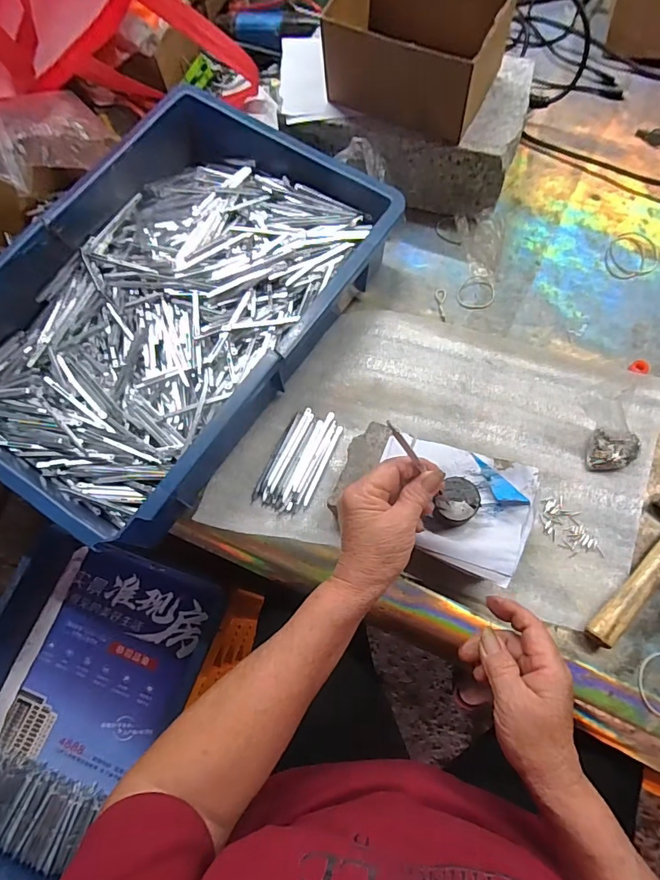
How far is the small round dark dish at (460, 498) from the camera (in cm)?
38.1
